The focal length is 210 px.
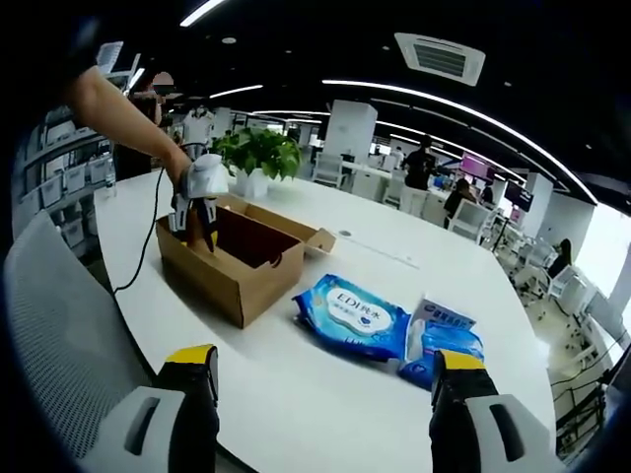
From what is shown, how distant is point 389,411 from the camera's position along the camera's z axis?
0.198 metres

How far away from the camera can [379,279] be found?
46.1 cm

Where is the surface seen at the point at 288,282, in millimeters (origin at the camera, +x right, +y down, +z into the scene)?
(-63, 50, 356)

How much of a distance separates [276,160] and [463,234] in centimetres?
250.5

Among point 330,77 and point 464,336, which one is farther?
point 330,77

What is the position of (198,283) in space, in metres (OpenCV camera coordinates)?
(-0.203, 0.048, 0.289)

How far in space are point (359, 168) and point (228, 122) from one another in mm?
4587

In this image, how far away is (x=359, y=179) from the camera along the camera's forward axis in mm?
3155

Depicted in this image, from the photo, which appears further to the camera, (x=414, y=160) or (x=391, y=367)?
(x=414, y=160)

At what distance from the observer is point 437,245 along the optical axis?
74.3 centimetres

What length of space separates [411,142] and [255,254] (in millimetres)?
6147

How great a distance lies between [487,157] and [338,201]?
20.702 ft

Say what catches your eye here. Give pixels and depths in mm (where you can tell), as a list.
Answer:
- potted plant [258,153]: 684 mm
- box [237,266]: 397 mm
- white table [296,414]: 184 mm
- grey mesh chair [58,325]

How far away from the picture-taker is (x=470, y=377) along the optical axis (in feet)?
0.209

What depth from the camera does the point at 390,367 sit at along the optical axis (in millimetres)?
262

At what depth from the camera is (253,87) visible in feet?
12.416

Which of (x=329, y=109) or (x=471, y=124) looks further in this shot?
(x=329, y=109)

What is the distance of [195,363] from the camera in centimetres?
7.6
